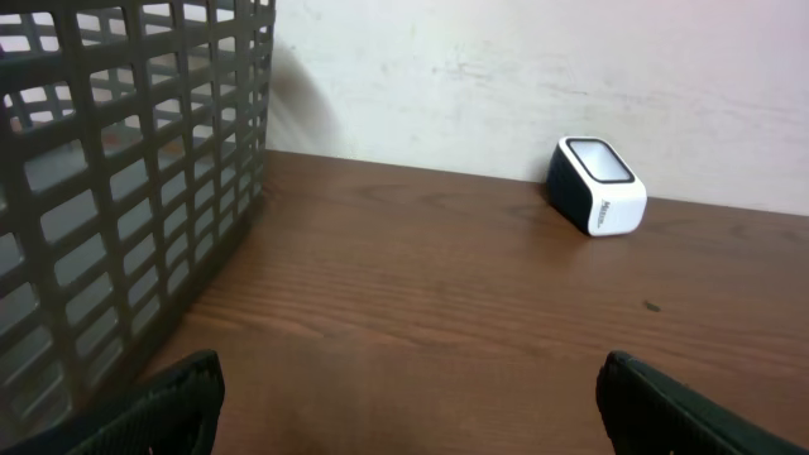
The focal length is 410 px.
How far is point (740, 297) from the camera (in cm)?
43.9
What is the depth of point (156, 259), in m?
0.243
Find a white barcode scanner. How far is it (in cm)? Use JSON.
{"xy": [597, 191], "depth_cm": 47.9}
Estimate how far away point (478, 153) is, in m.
0.611
